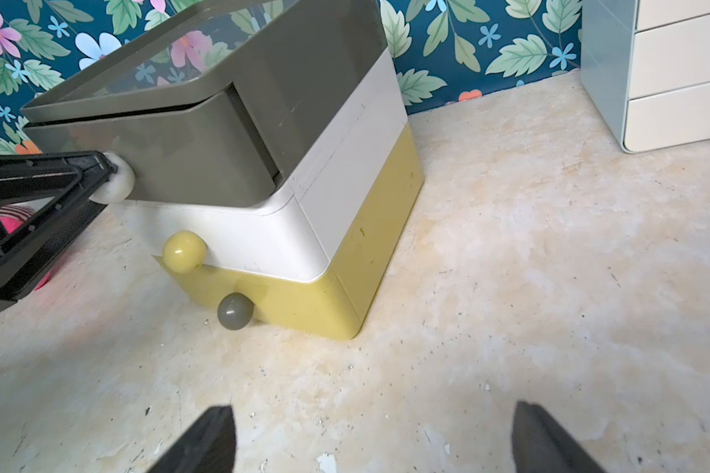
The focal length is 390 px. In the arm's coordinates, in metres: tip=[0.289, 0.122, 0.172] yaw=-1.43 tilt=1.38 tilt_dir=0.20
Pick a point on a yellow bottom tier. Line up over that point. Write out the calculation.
Yellow bottom tier: at (323, 306)
Spot straight below the gripper: below the image
Offset right in the image ≈ -0.071 m
Offset up in the image ≈ 0.138 m
Image right, in the arm's axes = (cos(yaw), sin(yaw)) = (cos(-1.43), sin(-1.43)) = (0.140, -0.990)
Image up, in the arm's axes = (-sin(yaw), cos(yaw)) = (0.990, 0.140)
Move = offset right × image right + offset up × image up = -0.071 × (0.140, -0.990) + 0.138 × (0.990, 0.140) = (0.127, 0.090) m
Target = tip + move = (0.289, 0.122) + (0.127, 0.090) = (0.416, 0.212) m
Length of the move = √(0.127² + 0.090²) = 0.156 m
Lined up before moving (within 0.02 m)? 0.156 ≥ 0.02, so no
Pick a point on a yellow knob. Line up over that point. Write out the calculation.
Yellow knob: at (185, 249)
Spot straight below the gripper: below the image
Offset right in the image ≈ -0.150 m
Offset up in the image ≈ 0.155 m
Image right, in the arm's axes = (cos(yaw), sin(yaw)) = (cos(-1.43), sin(-1.43)) = (0.140, -0.990)
Image up, in the arm's axes = (-sin(yaw), cos(yaw)) = (0.990, 0.140)
Move = offset right × image right + offset up × image up = -0.150 × (0.140, -0.990) + 0.155 × (0.990, 0.140) = (0.132, 0.170) m
Target = tip + move = (0.289, 0.122) + (0.132, 0.170) = (0.421, 0.292) m
Length of the move = √(0.132² + 0.170²) = 0.215 m
Lined up before moving (within 0.02 m)? 0.215 ≥ 0.02, so no
